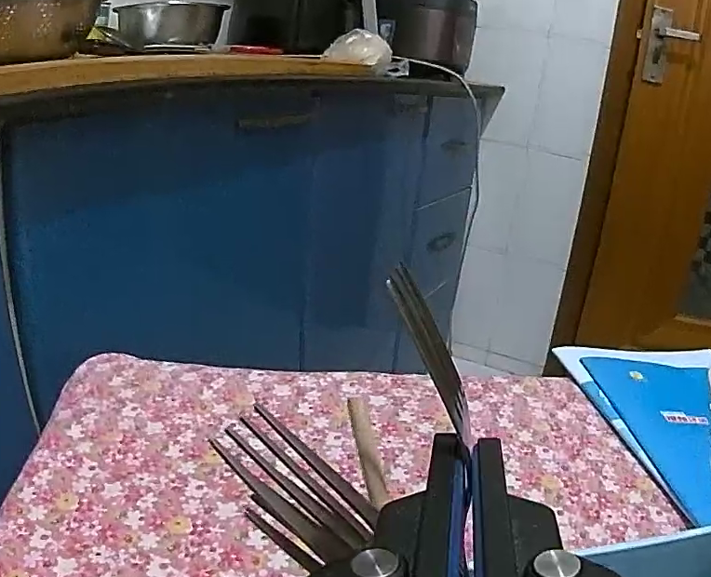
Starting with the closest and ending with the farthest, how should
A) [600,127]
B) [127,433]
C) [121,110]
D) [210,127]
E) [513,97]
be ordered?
[127,433] → [121,110] → [210,127] → [600,127] → [513,97]

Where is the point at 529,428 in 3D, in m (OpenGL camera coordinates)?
(0.120, -0.099, -0.379)

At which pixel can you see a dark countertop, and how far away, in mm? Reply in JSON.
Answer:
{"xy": [124, 96], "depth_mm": 482}

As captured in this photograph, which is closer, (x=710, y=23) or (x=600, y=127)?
(x=710, y=23)

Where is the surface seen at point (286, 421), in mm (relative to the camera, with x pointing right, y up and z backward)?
(-48, -87, -371)

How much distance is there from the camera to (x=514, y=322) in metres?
1.57

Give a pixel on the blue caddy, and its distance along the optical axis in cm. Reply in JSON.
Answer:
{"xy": [674, 556], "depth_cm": 14.9}

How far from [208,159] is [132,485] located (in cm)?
40.3

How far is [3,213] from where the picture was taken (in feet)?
1.33

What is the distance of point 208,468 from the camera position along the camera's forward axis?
12.68 inches

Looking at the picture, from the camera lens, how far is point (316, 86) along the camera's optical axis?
0.74m

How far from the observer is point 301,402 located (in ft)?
1.29

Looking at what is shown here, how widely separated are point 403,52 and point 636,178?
606mm

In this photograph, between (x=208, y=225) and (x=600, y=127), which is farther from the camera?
(x=600, y=127)

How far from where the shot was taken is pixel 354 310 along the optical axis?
41.47 inches

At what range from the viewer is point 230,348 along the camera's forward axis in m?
0.74

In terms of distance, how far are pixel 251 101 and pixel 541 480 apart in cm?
52.1

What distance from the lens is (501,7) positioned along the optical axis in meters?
1.32

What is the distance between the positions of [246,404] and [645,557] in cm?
28.8
